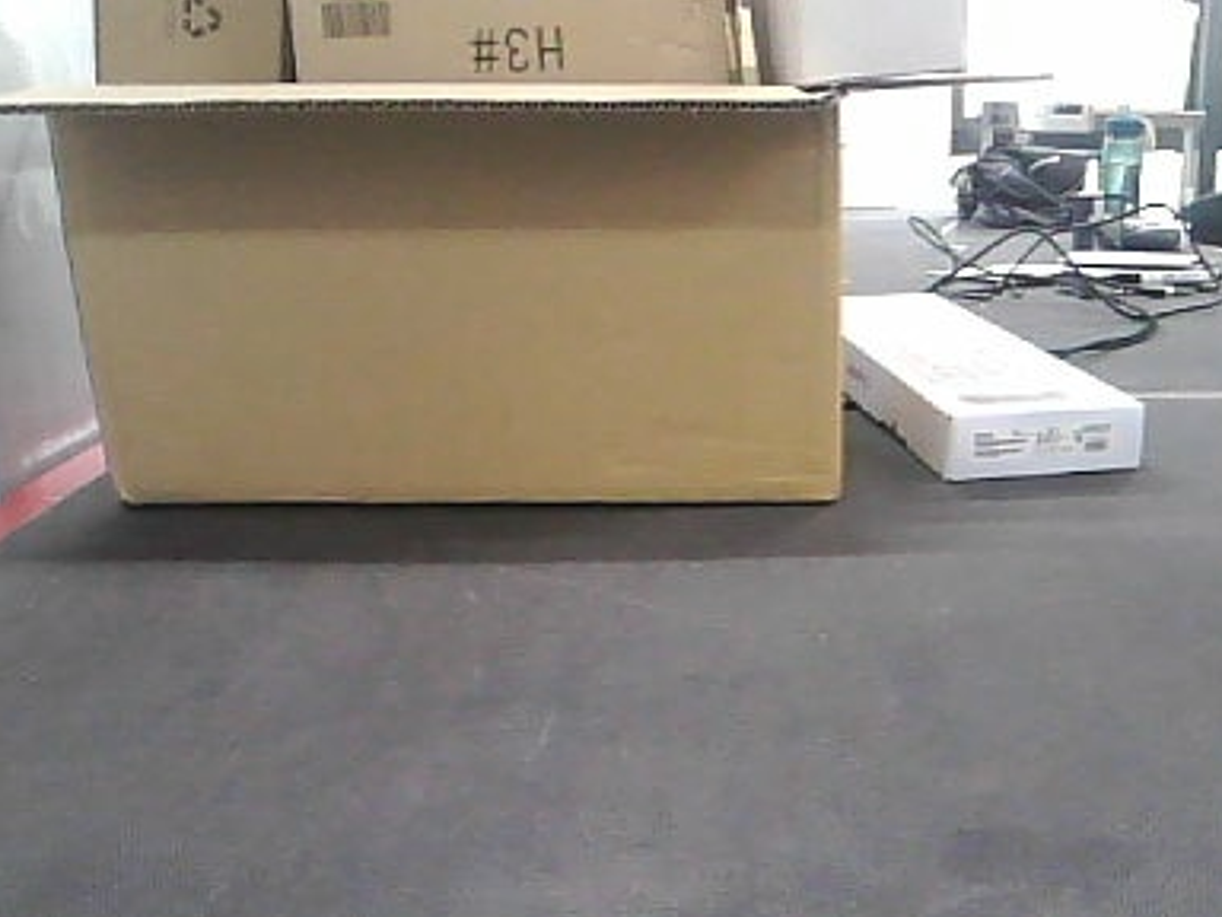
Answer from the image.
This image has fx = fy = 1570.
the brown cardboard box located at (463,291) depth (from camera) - 92.2 cm.
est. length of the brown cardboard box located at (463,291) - 44.0 cm.
